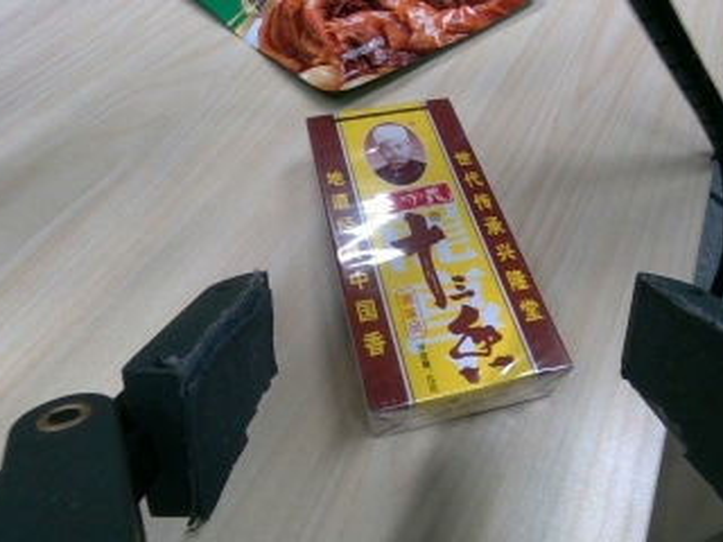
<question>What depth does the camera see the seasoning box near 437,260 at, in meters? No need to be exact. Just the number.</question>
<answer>0.15</answer>
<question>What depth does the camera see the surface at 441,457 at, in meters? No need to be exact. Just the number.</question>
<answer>0.14</answer>
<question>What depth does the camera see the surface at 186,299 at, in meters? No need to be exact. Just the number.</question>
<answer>0.18</answer>
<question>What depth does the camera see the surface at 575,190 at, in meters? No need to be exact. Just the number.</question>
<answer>0.20</answer>
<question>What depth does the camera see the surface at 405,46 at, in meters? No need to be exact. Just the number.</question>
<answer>0.25</answer>
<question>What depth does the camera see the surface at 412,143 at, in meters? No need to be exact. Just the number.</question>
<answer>0.18</answer>
